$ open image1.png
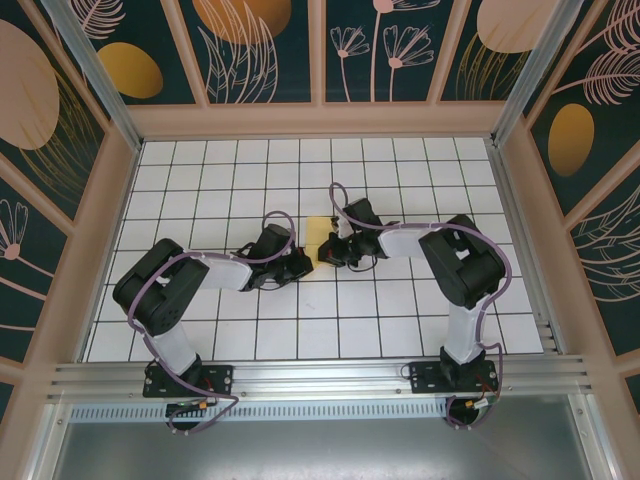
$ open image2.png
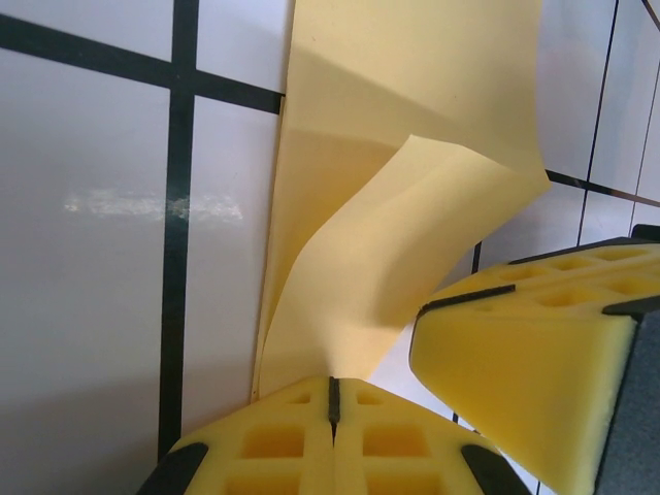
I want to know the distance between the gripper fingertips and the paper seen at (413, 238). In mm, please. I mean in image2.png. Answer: 44 millimeters.
